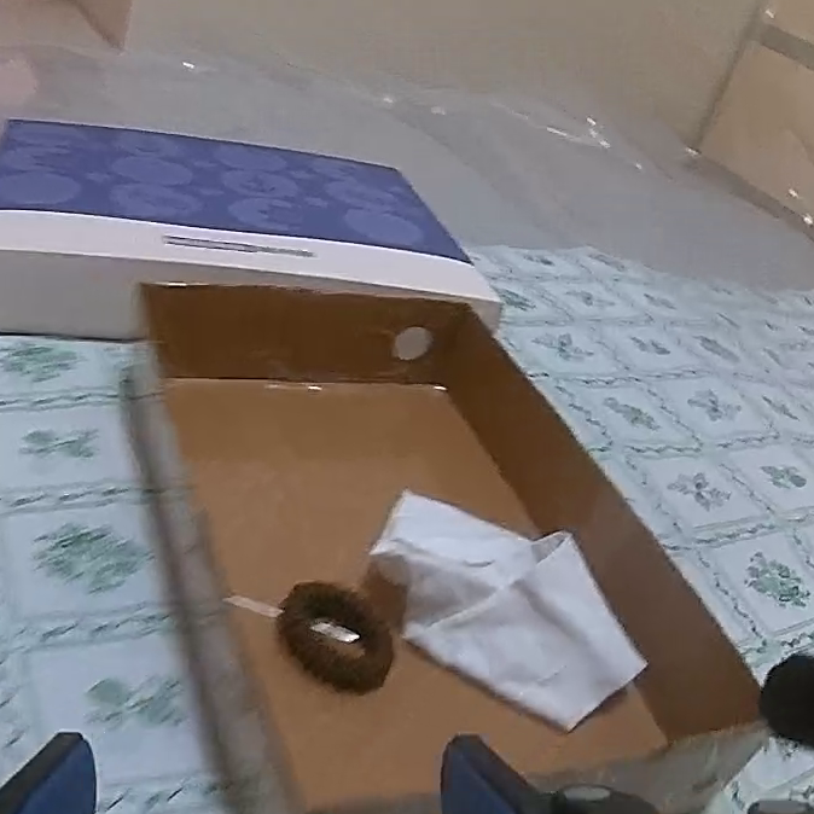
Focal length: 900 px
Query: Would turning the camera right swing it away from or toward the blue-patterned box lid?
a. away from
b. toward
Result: a
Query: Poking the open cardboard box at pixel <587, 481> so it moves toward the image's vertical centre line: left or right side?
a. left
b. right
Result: b
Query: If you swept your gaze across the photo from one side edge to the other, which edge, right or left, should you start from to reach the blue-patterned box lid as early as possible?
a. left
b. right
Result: a
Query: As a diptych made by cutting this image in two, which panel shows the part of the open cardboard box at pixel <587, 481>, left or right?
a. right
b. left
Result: a
